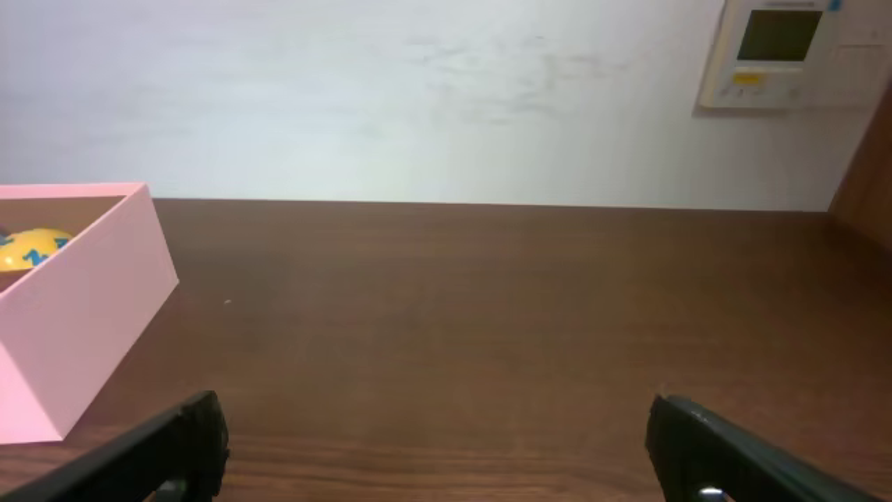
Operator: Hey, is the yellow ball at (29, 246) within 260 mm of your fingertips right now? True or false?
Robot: false
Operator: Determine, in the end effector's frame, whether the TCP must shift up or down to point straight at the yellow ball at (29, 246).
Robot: down
